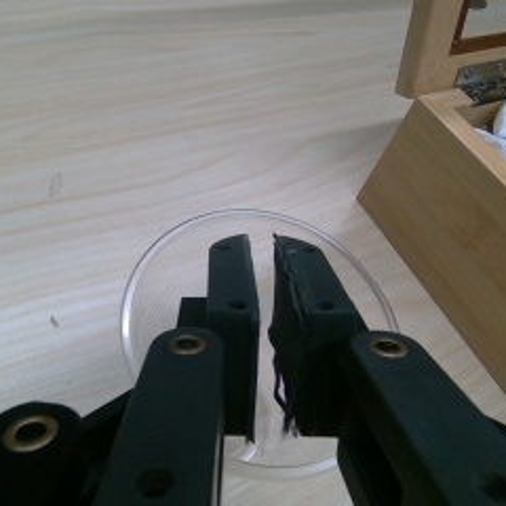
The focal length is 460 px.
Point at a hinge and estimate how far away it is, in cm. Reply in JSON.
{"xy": [481, 79], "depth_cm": 23.3}
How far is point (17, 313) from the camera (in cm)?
20.4
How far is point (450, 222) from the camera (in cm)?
21.9
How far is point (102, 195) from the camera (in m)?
0.249
